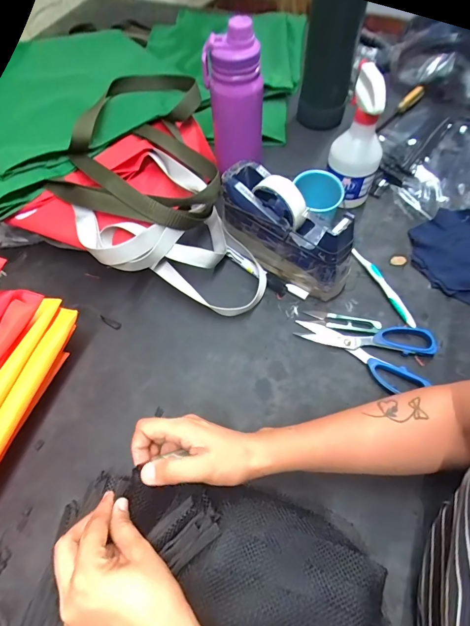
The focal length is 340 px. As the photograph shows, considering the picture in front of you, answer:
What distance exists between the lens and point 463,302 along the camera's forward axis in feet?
1.587

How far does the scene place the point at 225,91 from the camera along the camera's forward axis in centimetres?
48.0

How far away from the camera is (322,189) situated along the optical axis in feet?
1.699

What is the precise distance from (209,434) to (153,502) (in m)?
0.086

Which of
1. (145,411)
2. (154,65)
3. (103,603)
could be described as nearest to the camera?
(103,603)

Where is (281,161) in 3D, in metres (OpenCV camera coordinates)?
(0.099, -0.326, 0.741)

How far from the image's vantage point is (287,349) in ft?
1.521

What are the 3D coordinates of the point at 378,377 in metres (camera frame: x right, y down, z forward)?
(0.177, 0.080, 0.426)

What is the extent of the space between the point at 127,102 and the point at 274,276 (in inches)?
15.46

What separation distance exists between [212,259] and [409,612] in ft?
1.453

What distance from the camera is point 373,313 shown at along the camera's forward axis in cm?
47.9

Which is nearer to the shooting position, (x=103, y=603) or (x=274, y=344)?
(x=103, y=603)

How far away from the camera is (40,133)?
0.514 m

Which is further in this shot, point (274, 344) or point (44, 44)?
point (44, 44)

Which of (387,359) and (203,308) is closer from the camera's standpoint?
(387,359)

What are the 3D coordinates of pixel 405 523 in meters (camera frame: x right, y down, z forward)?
(0.177, 0.219, 0.357)

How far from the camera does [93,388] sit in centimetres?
43.9

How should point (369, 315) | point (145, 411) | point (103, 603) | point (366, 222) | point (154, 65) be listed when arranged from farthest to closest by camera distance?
point (154, 65), point (366, 222), point (369, 315), point (145, 411), point (103, 603)

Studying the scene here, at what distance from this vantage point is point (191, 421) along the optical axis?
0.320 meters

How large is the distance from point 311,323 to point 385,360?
10.4 centimetres

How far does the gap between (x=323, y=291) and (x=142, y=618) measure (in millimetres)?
389

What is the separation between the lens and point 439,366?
17.34 inches

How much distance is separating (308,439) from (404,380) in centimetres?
17.6
